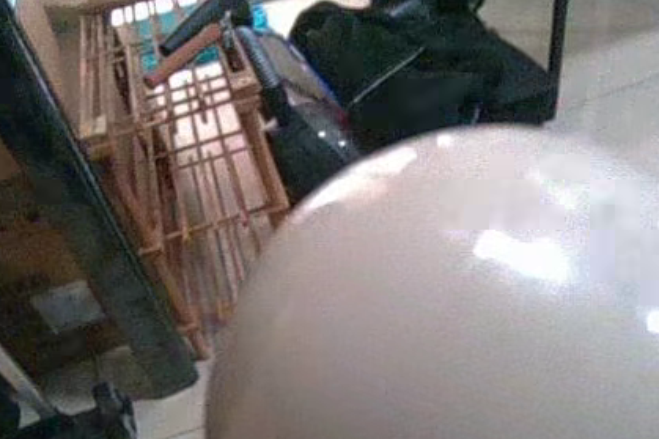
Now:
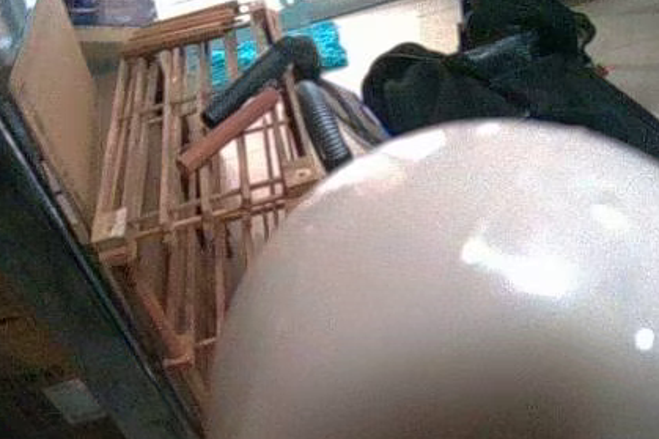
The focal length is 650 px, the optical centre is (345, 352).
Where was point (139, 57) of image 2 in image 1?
[96, 14]
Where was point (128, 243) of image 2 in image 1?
[109, 139]
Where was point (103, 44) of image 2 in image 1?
[62, 8]
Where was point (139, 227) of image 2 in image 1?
[116, 128]
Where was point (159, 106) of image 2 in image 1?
[119, 48]
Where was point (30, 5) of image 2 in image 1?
out of view
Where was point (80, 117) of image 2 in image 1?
[55, 57]
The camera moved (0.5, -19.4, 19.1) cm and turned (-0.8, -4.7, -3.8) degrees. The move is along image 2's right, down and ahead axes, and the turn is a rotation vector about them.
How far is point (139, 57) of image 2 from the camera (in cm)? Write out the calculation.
Same point in image 1: (96, 14)
Lens distortion: small
With the camera's turn undone = (96, 14) rotated by (0.8, 4.7, 3.8) degrees = (176, -2)
Shift in y = -2 - 57 = -59 px
Pixels from centre = -2 - 352 = -354 px
Depth = (focal length * move down - pixels from centre * move ahead) / shift = (650 * (-19.4) - (-354) * 19.1) / (-59) = (-12610 - (-6761.4)) / (-59) = -5848.6 / (-59) = 99.1 cm
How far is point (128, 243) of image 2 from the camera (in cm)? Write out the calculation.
Same point in image 1: (109, 139)
Lens distortion: small
With the camera's turn undone = (109, 139) rotated by (0.8, 4.7, 3.8) degrees = (181, 121)
Shift in y = 121 - 243 = -122 px
Pixels from centre = 121 - 352 = -231 px
Depth = (focal length * move down - pixels from centre * move ahead) / shift = (650 * (-19.4) - (-231) * 19.1) / (-122) = (-12610 - (-4412.1)) / (-122) = -8197.9 / (-122) = 67.2 cm
